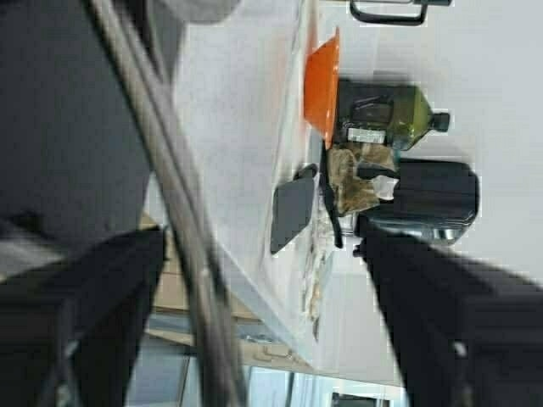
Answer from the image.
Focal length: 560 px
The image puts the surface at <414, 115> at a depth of 122.3 cm.
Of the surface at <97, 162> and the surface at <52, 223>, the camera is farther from the surface at <97, 162>.
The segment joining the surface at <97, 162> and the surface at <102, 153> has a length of 0.5 cm.
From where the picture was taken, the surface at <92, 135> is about 20.3 cm away.
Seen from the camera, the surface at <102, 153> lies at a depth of 21.2 cm.
